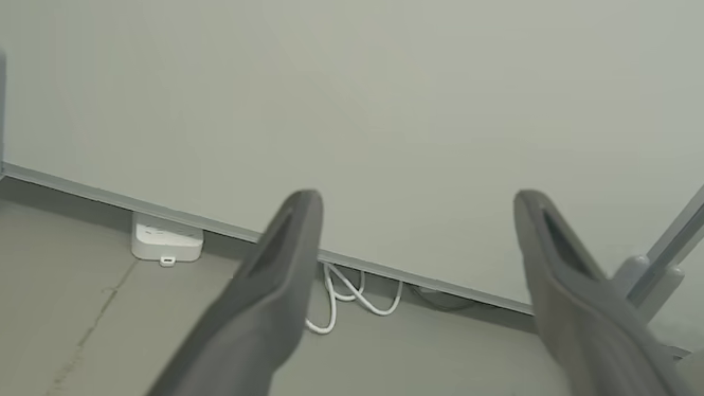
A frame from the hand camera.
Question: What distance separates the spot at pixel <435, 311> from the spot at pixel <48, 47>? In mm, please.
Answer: About 677 mm

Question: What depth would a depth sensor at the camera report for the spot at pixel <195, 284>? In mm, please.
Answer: About 794 mm

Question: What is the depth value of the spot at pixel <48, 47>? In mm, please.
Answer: About 656 mm

